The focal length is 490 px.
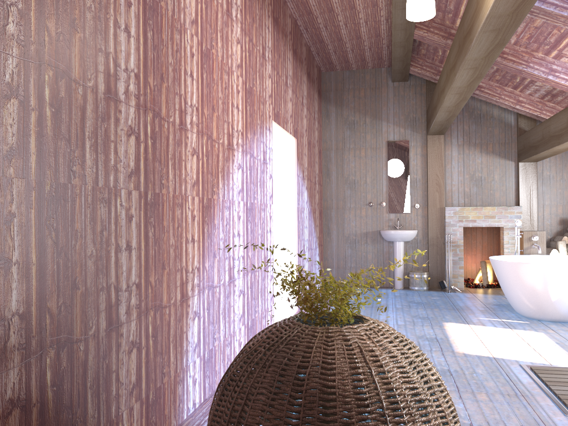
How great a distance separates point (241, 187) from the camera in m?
3.95

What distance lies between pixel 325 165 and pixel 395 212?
4.62 feet

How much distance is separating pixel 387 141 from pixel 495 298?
9.70ft

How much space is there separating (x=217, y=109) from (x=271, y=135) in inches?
60.3

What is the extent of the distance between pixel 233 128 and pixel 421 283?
492cm

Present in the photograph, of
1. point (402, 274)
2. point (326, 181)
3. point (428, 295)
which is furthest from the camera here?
point (326, 181)

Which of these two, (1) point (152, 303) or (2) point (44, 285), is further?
(1) point (152, 303)

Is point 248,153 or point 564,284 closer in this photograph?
point 248,153

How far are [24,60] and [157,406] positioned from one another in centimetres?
175

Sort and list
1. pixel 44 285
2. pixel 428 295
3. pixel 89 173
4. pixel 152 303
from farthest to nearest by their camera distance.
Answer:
pixel 428 295, pixel 152 303, pixel 89 173, pixel 44 285

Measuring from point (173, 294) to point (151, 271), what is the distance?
0.29 metres

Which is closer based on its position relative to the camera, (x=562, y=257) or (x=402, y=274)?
(x=562, y=257)

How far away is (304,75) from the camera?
6765 mm

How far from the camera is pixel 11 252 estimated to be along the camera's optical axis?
1.56 m

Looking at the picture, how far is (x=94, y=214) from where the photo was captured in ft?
6.57

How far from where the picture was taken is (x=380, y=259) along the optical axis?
321 inches

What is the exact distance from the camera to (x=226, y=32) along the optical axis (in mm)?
3627

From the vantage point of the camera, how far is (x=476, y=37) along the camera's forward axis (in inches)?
142

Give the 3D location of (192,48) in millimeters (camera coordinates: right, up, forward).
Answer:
(-560, 1009, 3017)

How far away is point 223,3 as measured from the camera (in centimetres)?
357

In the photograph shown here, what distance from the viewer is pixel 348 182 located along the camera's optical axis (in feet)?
27.1

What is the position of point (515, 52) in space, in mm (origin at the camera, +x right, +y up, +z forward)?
(2666, 1849, 5663)

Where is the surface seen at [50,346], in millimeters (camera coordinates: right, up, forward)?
(-825, -471, 1736)
